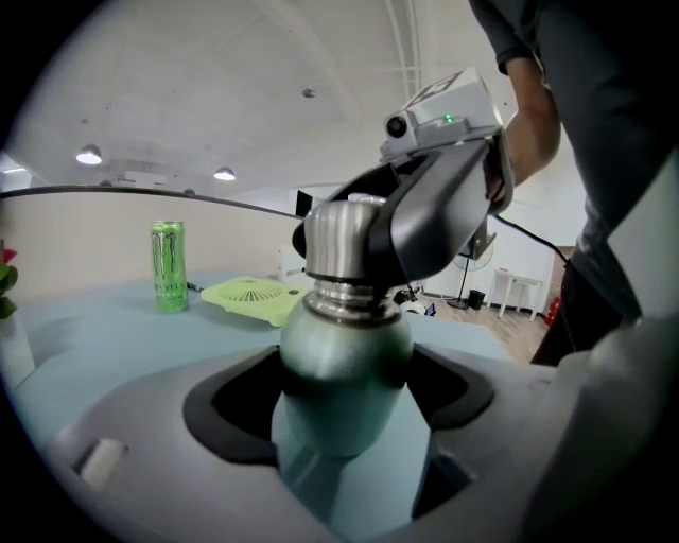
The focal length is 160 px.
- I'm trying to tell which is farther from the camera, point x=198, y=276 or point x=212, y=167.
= point x=212, y=167
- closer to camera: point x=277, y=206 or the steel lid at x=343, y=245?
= steel lid at x=343, y=245
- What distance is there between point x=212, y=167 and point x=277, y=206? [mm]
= 2545
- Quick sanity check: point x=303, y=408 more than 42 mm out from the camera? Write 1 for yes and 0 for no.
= 1
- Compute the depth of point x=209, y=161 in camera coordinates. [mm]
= 3360
